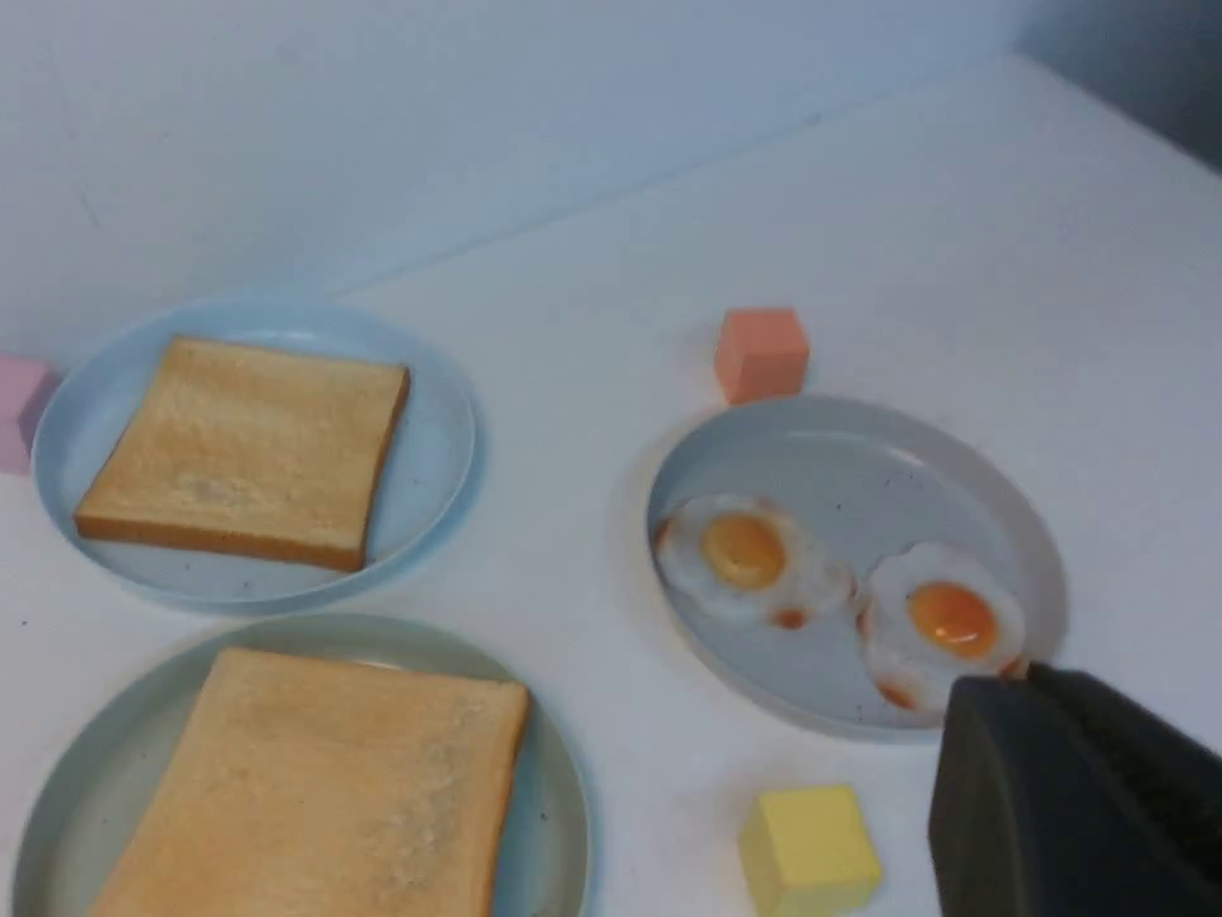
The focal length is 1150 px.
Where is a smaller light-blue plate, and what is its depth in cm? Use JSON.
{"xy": [197, 581], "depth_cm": 46.6}
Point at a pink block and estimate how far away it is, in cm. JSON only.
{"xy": [0, 392], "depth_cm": 48.9}
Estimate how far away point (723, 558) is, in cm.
49.4
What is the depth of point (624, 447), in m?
0.558
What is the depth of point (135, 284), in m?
0.532
